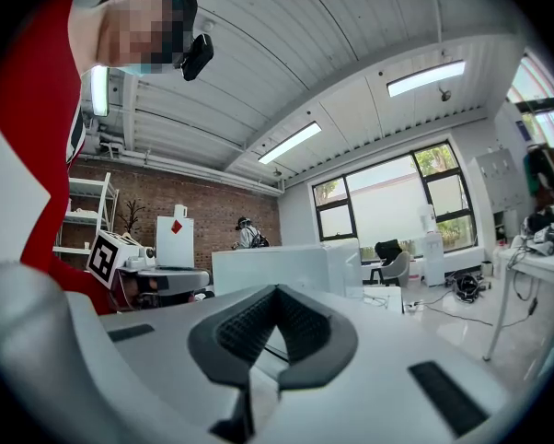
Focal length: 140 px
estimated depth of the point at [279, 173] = 2.81 metres
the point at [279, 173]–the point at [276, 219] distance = 1.63 metres
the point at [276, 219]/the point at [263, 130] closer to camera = the point at [263, 130]
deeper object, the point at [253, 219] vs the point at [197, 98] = the point at [253, 219]
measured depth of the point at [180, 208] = 1.89 metres
